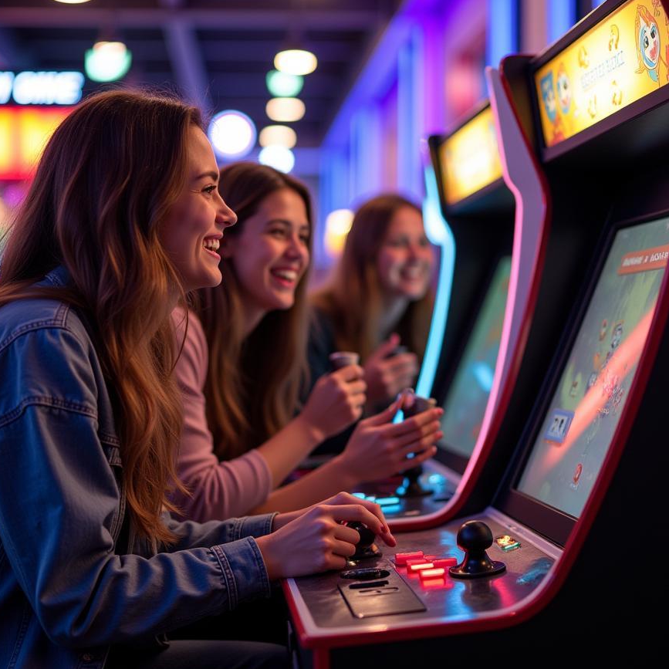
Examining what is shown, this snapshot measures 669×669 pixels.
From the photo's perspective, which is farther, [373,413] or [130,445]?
[373,413]

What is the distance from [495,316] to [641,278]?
80 centimetres

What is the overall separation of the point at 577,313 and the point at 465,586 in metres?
0.67

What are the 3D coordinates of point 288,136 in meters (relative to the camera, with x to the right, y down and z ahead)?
(-0.58, -2.55, 11.25)

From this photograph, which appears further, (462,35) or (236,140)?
(236,140)

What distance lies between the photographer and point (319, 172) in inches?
579

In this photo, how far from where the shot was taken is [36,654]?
1093 millimetres

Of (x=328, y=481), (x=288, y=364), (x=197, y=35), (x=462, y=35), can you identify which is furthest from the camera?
(x=197, y=35)

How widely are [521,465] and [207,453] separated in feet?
2.08

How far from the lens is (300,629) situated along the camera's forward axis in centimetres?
101

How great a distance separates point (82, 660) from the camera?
1.10m

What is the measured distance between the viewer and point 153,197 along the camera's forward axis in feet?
4.16

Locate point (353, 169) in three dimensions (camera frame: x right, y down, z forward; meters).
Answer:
(0.23, -1.99, 10.51)

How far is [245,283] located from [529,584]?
3.96ft

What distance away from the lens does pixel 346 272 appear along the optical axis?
3.05 metres

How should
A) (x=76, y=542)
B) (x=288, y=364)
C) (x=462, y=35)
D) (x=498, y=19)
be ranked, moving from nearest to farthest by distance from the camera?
(x=76, y=542) → (x=288, y=364) → (x=498, y=19) → (x=462, y=35)

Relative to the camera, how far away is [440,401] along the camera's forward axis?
238cm

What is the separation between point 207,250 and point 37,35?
25.3 ft

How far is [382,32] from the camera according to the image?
6.66 m

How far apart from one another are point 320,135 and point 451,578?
11748mm

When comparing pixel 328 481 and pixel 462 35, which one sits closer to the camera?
pixel 328 481

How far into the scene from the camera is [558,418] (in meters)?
1.54

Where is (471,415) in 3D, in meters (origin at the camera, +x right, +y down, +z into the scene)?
(0.34, 0.20, 2.19)
